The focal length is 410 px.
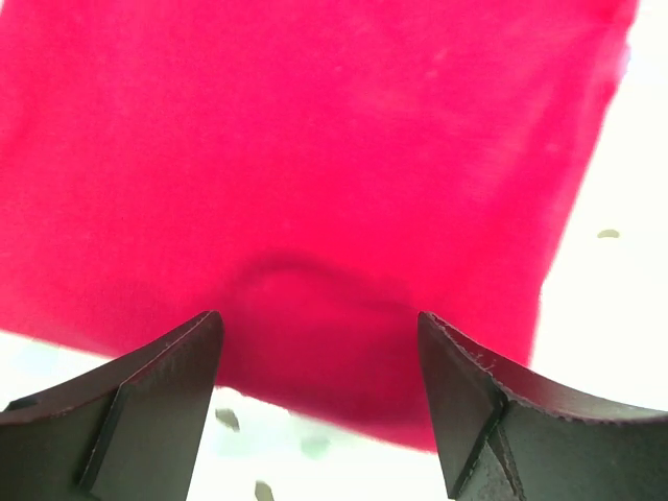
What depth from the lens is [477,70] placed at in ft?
0.543

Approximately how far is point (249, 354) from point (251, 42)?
0.127m

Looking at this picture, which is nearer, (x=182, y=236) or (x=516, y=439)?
(x=516, y=439)

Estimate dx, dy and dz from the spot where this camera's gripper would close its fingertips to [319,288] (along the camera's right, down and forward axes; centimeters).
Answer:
(0.0, -1.1, 1.4)

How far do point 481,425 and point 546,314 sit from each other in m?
0.113

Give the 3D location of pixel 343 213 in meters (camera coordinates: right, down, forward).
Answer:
(0.001, -0.016, 0.164)

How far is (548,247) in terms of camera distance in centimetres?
16.3

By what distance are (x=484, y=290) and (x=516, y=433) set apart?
0.318 ft

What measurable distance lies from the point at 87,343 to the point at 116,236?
0.045 meters

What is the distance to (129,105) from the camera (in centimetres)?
16.7

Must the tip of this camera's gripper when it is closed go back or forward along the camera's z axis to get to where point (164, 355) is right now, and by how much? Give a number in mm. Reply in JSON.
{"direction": "back", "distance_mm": 48}

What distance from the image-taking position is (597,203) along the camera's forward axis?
17.8cm

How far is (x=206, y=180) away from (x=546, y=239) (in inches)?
5.51

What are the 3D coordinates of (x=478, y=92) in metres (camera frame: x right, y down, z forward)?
(0.056, -0.066, 0.166)

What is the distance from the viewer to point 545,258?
163mm

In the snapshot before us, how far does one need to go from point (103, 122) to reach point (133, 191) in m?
0.032

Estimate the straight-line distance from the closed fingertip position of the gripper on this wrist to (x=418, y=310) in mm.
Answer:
41

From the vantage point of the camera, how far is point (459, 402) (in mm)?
99

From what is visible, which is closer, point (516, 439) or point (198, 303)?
point (516, 439)

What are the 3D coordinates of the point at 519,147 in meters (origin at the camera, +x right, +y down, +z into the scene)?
(0.072, -0.043, 0.164)

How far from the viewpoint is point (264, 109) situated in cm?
16.6

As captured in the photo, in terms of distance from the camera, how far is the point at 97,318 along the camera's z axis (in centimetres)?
16.3

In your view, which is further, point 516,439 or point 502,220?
point 502,220

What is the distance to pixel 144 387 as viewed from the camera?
0.088 m

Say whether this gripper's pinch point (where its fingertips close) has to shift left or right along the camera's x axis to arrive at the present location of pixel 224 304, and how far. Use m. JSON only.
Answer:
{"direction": "left", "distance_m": 0.038}
